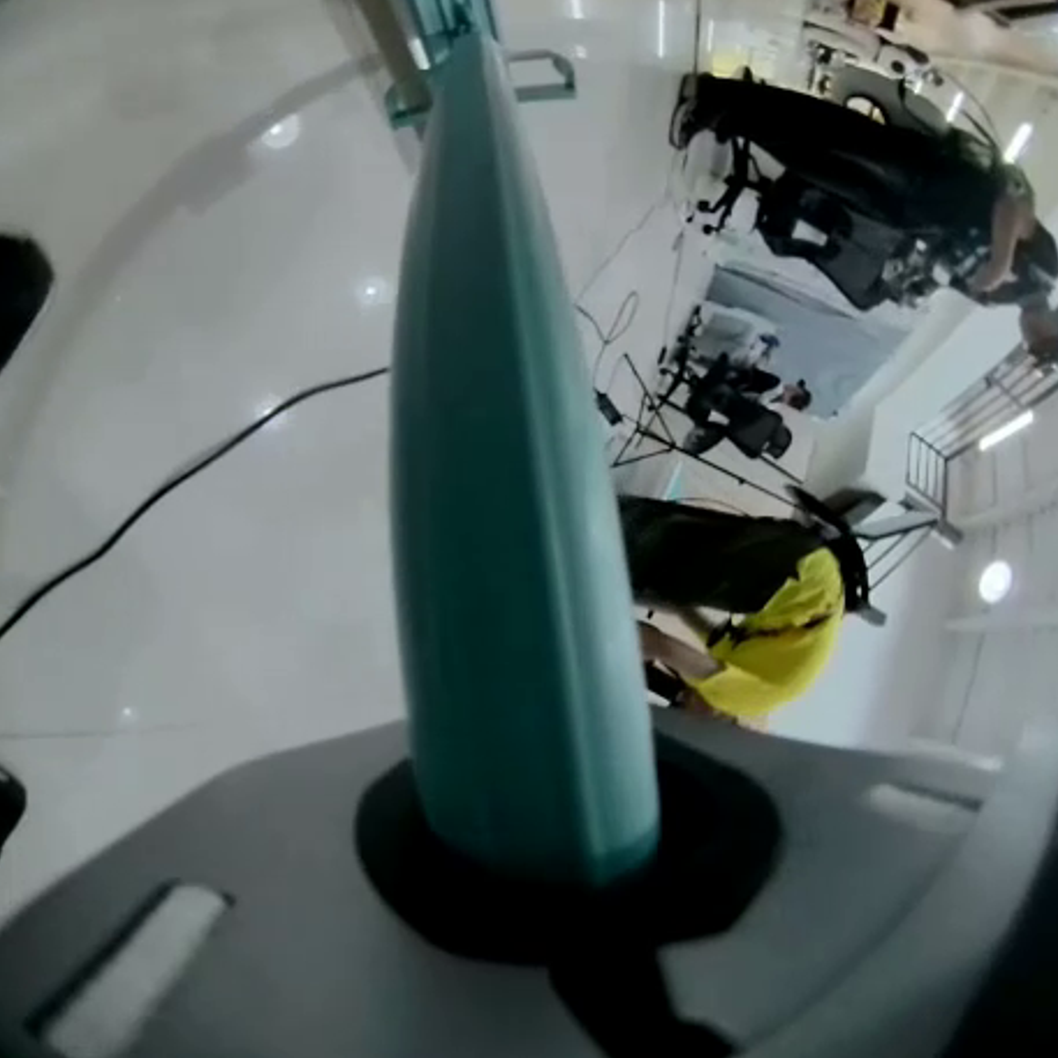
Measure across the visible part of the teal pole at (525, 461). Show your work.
Real size ≈ 4.2 cm
Endpoints: (393, 476), (600, 453)
Size in pixels = √((600 - 393)² + (476 - 453)²) = 208 px
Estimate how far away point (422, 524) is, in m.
0.062
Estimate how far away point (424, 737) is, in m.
0.059
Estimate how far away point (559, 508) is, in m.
0.062
